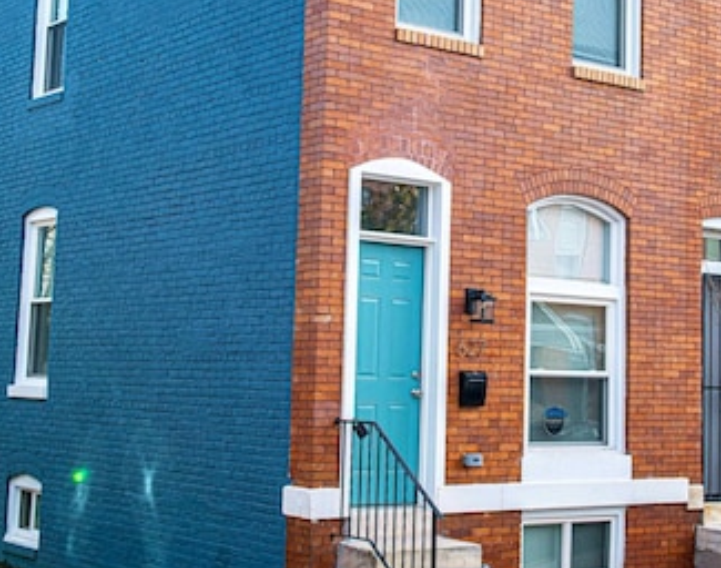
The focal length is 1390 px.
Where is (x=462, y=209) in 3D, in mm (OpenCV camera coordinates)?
(846, -617, 11516)

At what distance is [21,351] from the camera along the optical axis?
49.4 feet

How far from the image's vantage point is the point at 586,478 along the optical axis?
12.2 meters

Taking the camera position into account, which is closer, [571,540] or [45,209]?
[571,540]

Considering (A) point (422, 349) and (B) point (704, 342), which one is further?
(B) point (704, 342)

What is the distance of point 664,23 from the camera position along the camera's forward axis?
13047 millimetres

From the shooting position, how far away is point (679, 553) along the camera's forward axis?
12836 mm

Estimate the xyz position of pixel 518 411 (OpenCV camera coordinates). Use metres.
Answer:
(1.33, 1.07, 11.76)

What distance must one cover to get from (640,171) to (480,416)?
9.67 ft

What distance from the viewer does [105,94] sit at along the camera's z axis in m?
14.0

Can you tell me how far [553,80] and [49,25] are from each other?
241 inches

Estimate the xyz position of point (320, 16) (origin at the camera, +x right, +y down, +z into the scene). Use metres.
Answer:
(-0.32, -2.11, 10.90)

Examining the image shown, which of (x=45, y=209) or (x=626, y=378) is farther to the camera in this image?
(x=45, y=209)

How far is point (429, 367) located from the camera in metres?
11.3

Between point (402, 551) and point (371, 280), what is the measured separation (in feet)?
7.09

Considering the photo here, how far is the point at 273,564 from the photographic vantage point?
10821mm

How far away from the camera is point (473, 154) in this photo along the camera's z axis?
38.1 ft

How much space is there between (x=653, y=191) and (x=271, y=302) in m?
3.97

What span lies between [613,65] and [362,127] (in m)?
3.11

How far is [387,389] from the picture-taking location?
11.2m

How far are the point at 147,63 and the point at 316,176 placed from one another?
10.9 ft
